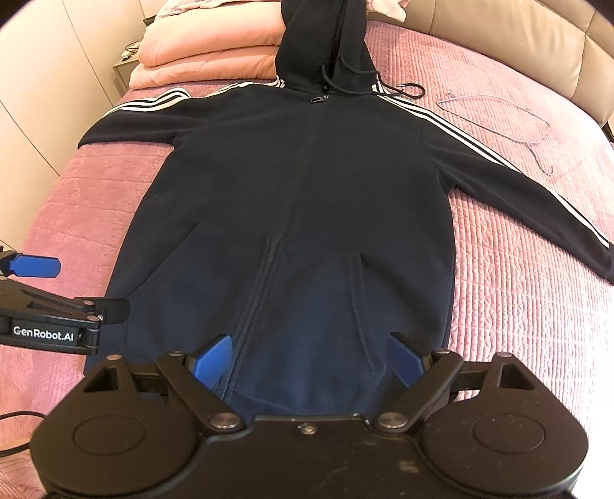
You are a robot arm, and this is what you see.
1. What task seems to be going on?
Folding a jacket
2. How distant is the hoodie drawstring at (413, 92) from the spot at pixel (237, 216)? No need to be exact.
503 mm
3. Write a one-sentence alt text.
A dark zip-up hoodie with white sleeve stripes lies spread out on a pink bedspread in front of a gripper.
4. please estimate depth for the spot at pixel (498, 128)
No need to be exact.
508 mm
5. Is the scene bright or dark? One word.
Bright
6. How much further away from here is the spot at pixel (237, 216) than the spot at pixel (309, 372)? No need to be exact.
88 mm
7. Work out whether the spot at pixel (473, 147) or the hoodie drawstring at (413, 92) is the more distant one.
The hoodie drawstring at (413, 92)
